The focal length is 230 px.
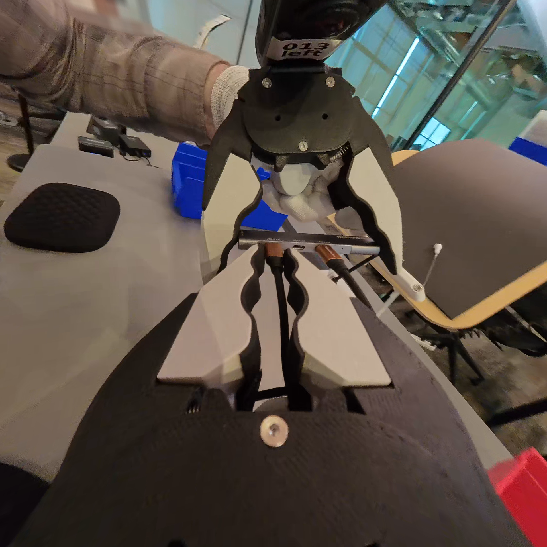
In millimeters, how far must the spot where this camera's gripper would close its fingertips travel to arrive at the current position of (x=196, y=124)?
183

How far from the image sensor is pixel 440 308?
0.332 meters

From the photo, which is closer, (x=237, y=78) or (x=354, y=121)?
(x=354, y=121)

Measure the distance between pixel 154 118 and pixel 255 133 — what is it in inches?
6.92

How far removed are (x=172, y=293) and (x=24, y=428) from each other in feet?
0.691

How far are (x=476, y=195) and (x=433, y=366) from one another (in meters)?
0.359

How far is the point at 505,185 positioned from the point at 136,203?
721 mm

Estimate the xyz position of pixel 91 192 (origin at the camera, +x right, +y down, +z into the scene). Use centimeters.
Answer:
(-35.9, -16.0, 45.2)

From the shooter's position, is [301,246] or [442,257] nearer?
[301,246]

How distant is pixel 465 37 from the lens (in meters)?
3.826

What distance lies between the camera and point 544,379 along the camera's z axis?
2.187 metres

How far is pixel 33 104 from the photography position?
2.020 meters

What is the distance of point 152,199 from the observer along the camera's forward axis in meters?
0.547

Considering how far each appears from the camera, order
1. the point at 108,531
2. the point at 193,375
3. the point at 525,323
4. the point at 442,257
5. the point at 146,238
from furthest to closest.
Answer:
1. the point at 525,323
2. the point at 146,238
3. the point at 442,257
4. the point at 193,375
5. the point at 108,531

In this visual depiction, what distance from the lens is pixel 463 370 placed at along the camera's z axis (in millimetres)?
1781

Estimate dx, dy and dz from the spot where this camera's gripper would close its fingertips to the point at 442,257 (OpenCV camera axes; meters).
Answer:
(0.268, -0.011, 0.211)

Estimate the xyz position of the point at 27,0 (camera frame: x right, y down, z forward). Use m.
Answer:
(-0.216, -0.240, 0.202)

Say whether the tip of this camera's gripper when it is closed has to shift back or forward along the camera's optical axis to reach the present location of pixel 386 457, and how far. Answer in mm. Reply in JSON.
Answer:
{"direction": "back", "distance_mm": 107}

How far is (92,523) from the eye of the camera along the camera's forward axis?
38 millimetres

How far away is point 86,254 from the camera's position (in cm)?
36.9

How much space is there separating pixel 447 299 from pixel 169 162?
36.62 inches

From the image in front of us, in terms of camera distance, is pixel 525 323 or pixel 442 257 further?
pixel 525 323

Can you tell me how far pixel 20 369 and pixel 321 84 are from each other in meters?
0.380

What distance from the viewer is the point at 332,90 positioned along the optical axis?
145mm

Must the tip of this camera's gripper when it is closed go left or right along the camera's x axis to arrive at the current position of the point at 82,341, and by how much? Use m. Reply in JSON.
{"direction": "left", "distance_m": 0.234}

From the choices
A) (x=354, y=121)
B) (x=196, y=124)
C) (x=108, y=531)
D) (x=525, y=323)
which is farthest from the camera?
(x=525, y=323)

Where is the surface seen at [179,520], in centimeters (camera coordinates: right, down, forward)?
(-1.6, 4.1, 3.8)
